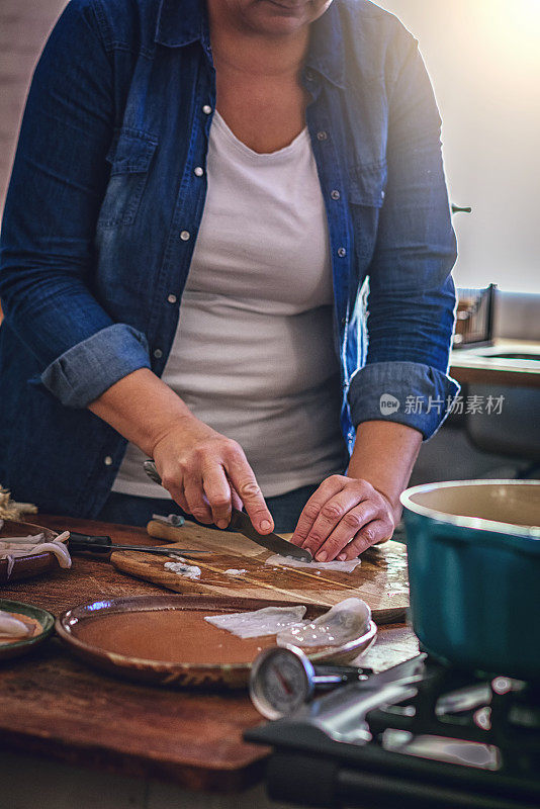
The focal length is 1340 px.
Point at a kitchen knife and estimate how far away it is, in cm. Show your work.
Location: (249, 529)
Edges: (144, 466), (309, 561)
Size in pixels = sqrt((309 - 144)^2 + (561 - 466)^2) = 190 px
Actual size ≈ 21.9 cm
Distance from the camera = focal length * actual size / size in pixels = 1340 * 21.9 / 190 = 154.5 cm
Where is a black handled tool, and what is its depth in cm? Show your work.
Location: (109, 546)
Edges: (68, 543), (208, 552)
Size in pixels = sqrt((208 - 68)^2 + (552 - 543)^2) = 140 px
Actual size ≈ 15.8 cm
Distance from the camera = focal length * actual size / size in pixels = 1340 * 15.8 / 140 = 151.2 cm
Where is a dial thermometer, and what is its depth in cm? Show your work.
Location: (292, 680)
Edges: (250, 687), (370, 669)
Size in pixels = sqrt((370 - 250)^2 + (687 - 669)^2) = 121 px
Actual size ≈ 9.4 cm
Distance from the camera = focal length * actual size / size in pixels = 1340 * 9.4 / 121 = 104.1 cm
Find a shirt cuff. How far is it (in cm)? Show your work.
Location: (96, 364)
Edges: (51, 391), (145, 337)
Size in pixels = sqrt((145 - 51)^2 + (391 - 337)^2) = 108 px
Actual size ≈ 13.1 cm
Distance from the camera = focal length * actual size / size in pixels = 1340 * 13.1 / 108 = 162.5 cm
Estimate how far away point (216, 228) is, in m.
1.732
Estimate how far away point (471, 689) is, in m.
1.027
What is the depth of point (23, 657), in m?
1.146
